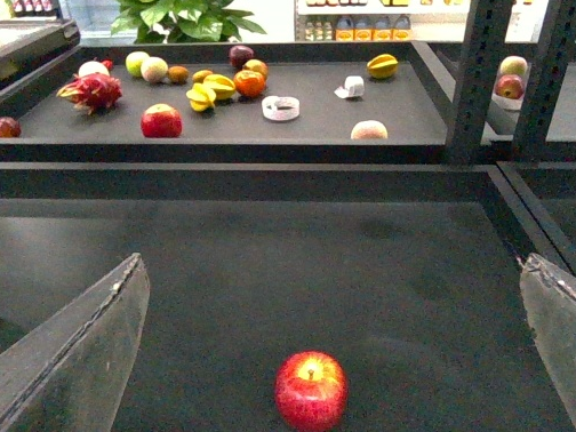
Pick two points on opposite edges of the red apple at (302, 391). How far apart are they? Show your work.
Real size ≈ 7.6 cm
Endpoints: (274, 391), (348, 391)
Apparent size = 348 − 274 = 74 px
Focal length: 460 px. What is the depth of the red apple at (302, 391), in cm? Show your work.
Depth = focal length × real size / apparent size = 460 × 7.6 / 74 = 47.2 cm
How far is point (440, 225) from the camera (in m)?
0.776
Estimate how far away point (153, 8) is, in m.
2.227
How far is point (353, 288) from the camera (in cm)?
66.0
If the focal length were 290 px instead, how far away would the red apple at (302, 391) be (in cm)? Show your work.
Depth = focal length × real size / apparent size = 290 × 7.6 / 74 = 29.8 cm
